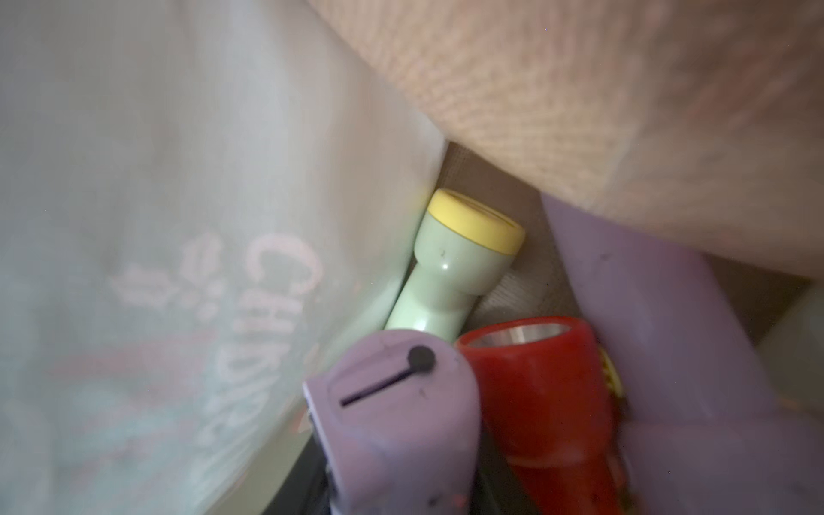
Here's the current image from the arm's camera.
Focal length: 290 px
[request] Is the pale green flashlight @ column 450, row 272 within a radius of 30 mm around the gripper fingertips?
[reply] no
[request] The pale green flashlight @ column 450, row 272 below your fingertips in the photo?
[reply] no
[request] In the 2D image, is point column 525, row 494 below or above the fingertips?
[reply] below
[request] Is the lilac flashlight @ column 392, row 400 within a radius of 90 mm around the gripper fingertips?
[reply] yes
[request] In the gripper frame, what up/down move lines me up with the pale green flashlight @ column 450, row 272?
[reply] up by 23 mm
